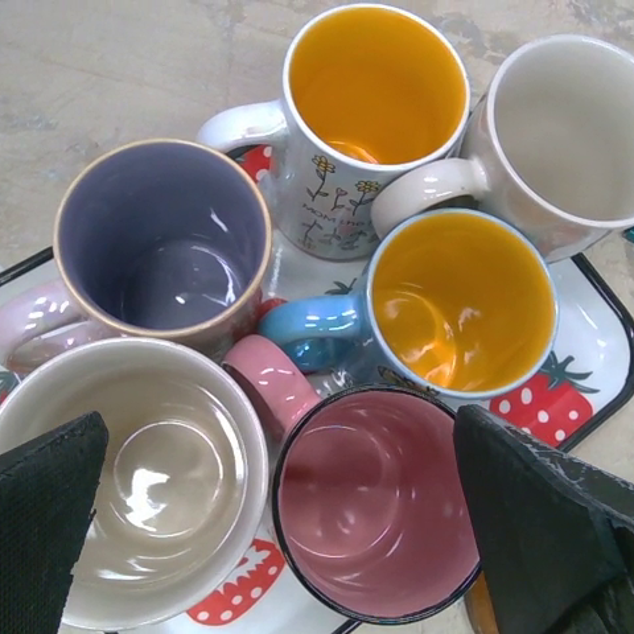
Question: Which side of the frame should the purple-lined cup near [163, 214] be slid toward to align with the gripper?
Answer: right

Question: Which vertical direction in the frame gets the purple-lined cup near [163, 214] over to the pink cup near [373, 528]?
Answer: down

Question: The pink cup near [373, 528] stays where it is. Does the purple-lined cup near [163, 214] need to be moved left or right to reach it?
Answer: right

